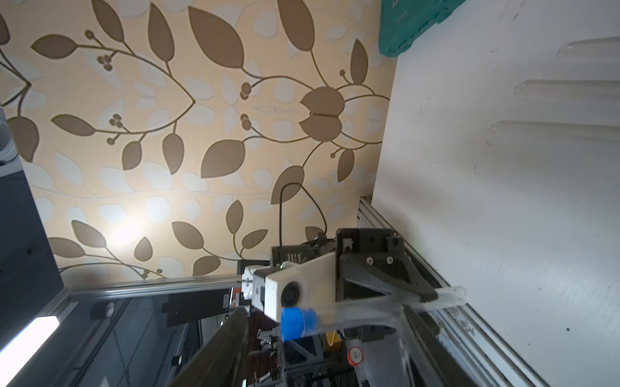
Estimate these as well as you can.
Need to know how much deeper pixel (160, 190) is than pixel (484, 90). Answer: around 33.0 centimetres
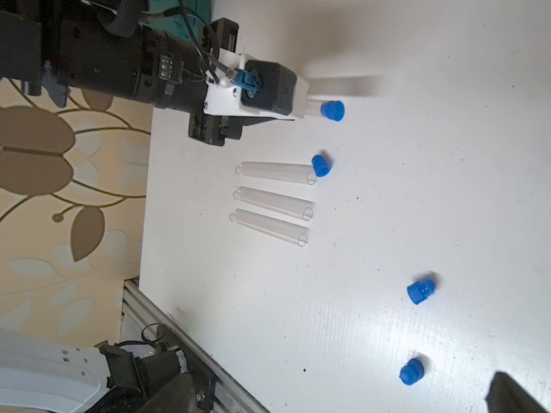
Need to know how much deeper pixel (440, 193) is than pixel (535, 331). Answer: around 5.5 centimetres
